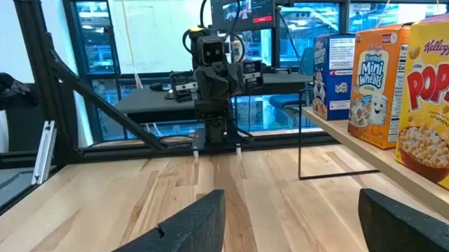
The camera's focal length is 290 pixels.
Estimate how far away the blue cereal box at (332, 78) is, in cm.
40.6
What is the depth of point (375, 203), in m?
0.09
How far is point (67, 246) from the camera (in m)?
0.40
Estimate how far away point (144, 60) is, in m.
3.08
